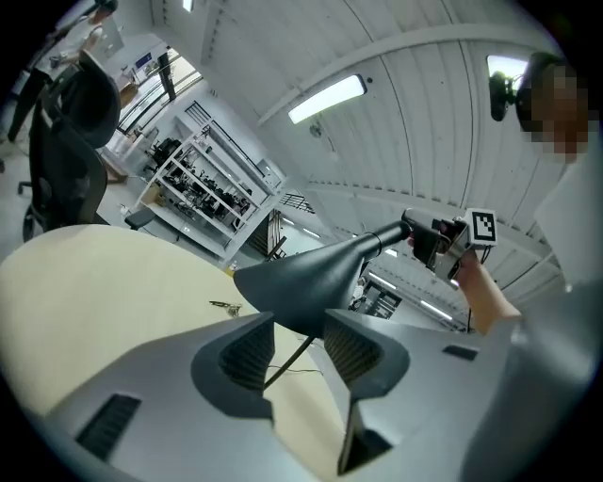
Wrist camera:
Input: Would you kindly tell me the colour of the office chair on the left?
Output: Black
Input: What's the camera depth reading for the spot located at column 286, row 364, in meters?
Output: 0.22 m.
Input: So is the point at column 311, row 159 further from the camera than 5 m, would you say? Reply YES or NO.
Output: NO.
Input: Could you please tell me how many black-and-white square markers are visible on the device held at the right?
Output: There is one black-and-white square marker visible.
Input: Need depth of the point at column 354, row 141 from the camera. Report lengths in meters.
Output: 1.82 m.
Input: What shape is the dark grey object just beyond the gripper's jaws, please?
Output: It is shaped like a cone or funnel, wide at one end and narrowing towards the other.
